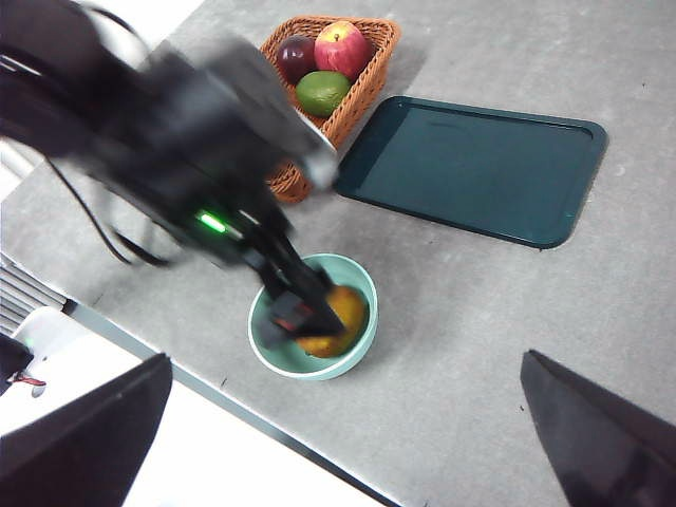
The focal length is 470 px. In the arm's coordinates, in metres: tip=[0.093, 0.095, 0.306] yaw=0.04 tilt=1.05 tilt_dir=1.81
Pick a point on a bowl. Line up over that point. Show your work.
Bowl: pixel (296, 361)
Where the gripper would land: below the picture
Error right in the picture ≈ -0.134 m
Error up in the picture ≈ 0.128 m
Picture right, in the arm's axes = (cos(yaw), sin(yaw)) = (cos(0.04), sin(0.04)) = (0.999, 0.040)
Picture up, in the arm's axes = (-sin(yaw), cos(yaw)) = (-0.040, 0.999)
Move = error right · picture right + error up · picture up = -0.134 · (0.999, 0.040) + 0.128 · (-0.040, 0.999) = (-0.139, 0.123) m
New position = tip + move = (0.093, 0.095) + (-0.139, 0.123) = (-0.046, 0.218) m
Length of the move = √((-0.139)² + 0.123²) = 0.186 m
Lined up before the move (within 0.02 m)? 0.186 ≥ 0.02, so no
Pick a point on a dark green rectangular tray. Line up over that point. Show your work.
Dark green rectangular tray: pixel (475, 169)
Where the gripper would land: below the picture
Error right in the picture ≈ 0.054 m
Error up in the picture ≈ 0.332 m
Picture right, in the arm's axes = (cos(yaw), sin(yaw)) = (cos(0.04), sin(0.04)) = (0.999, 0.040)
Picture up, in the arm's axes = (-sin(yaw), cos(yaw)) = (-0.040, 0.999)
Move = error right · picture right + error up · picture up = 0.054 · (0.999, 0.040) + 0.332 · (-0.040, 0.999) = (0.041, 0.334) m
New position = tip + move = (0.093, 0.095) + (0.041, 0.334) = (0.134, 0.429) m
Length of the move = √(0.041² + 0.334²) = 0.337 m
Lined up before the move (within 0.02 m)? 0.337 ≥ 0.02, so no
